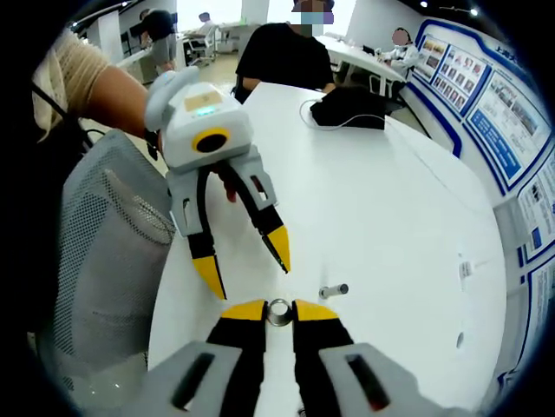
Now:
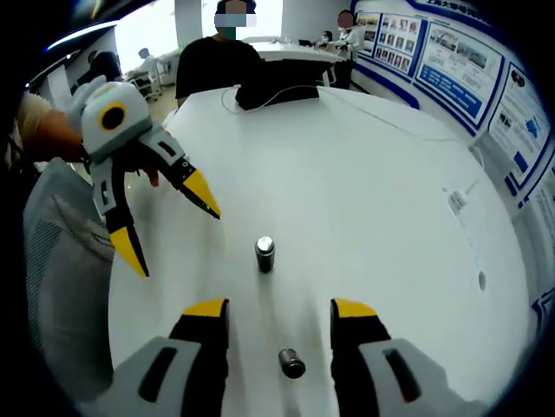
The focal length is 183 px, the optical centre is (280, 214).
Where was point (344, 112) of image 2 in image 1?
[403, 155]
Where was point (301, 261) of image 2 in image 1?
[346, 294]
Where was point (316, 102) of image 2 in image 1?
[381, 135]
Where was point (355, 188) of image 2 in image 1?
[397, 241]
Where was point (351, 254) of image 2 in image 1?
[379, 296]
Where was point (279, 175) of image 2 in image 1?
[344, 213]
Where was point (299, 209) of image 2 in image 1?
[354, 251]
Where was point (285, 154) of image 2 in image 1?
[351, 192]
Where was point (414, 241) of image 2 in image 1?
[424, 295]
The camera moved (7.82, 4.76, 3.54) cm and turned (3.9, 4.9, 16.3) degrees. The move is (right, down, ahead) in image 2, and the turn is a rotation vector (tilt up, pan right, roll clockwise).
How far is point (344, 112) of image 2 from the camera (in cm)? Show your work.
In image 1: (403, 155)
Lens distortion: too large to triangulate
Depth ≈ 39.5 cm
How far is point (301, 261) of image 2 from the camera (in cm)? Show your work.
In image 1: (346, 294)
Lens distortion: too large to triangulate
Depth ≈ 18.8 cm
